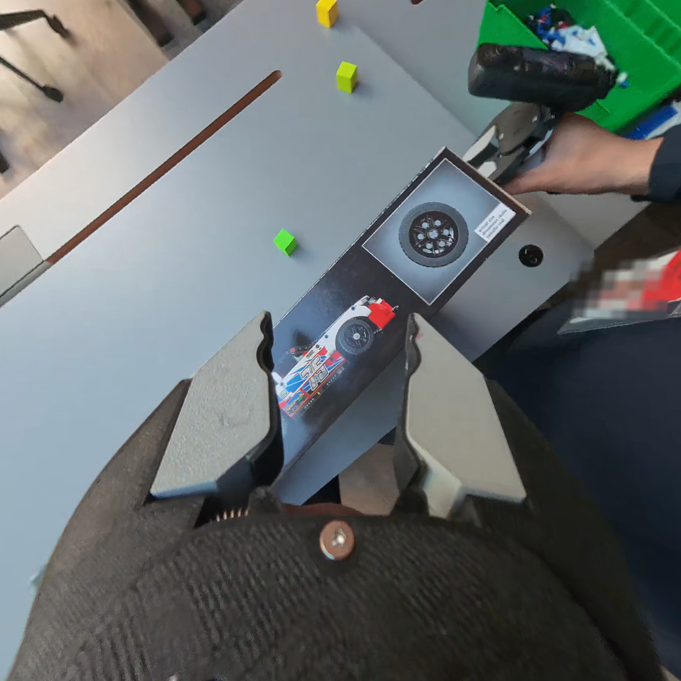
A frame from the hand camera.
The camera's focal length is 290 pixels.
The spot at (163, 463) appears at a camera distance of 7 centimeters.
In this image, the depth of the spot at (663, 435) is roughly 20 centimeters.
Looking through the camera, the spot at (206, 203) is about 49 centimeters away.
Ranking the spot at (512, 110) and the spot at (676, 469) by depth, the farther comes out as the spot at (512, 110).
A string stretched from the spot at (676, 469) to the spot at (619, 172) would measure 29 centimeters.
The distance from the camera to the spot at (619, 172) is 30 centimeters.
From the viewpoint of this photo, the spot at (308, 294) is 44 centimeters away.
